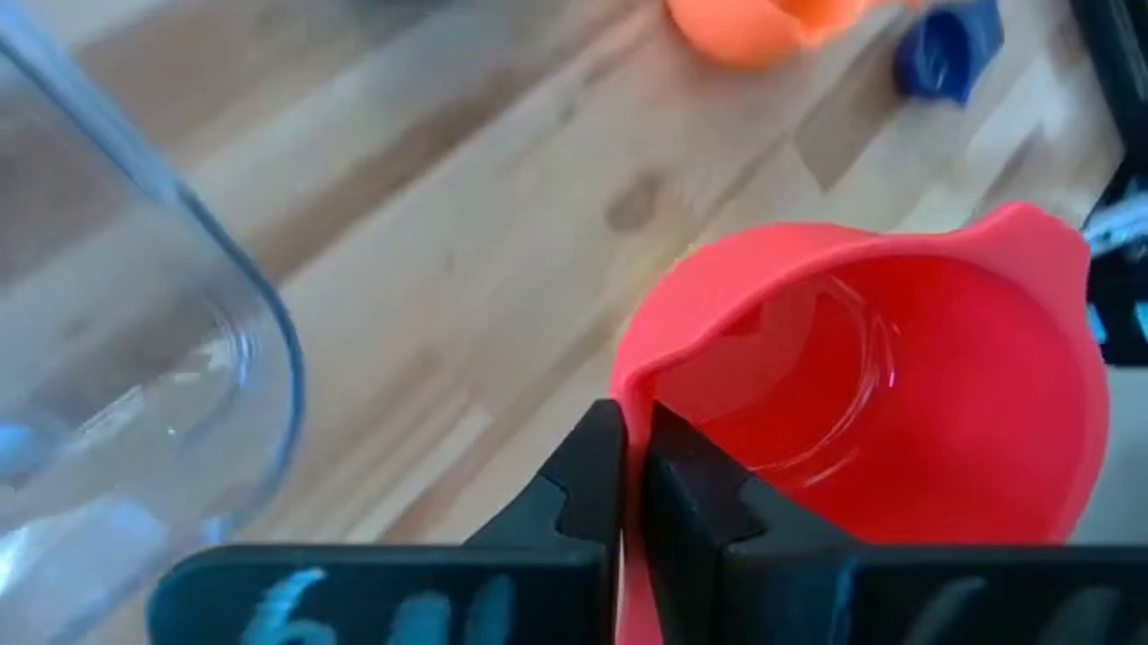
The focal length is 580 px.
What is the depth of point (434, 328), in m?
0.221
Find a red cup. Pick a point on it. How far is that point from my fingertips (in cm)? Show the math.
Where the fingertips would meet: at (631, 429), depth ~ 11.0 cm
Red cup: at (879, 359), depth ~ 13.2 cm
Forward = object depth - fingertip depth = 13.2 - 11.0 = 2.2 cm
Right of the fingertips ~ 5.9 cm
Down from the fingertips ~ -1.2 cm
Distance = sqrt(forward**2 + right**2 + down**2) = sqrt(2.2**2 + 5.9**2 + (-1.2)**2) = 6.4 cm
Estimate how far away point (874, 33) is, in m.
0.331
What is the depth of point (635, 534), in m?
0.090
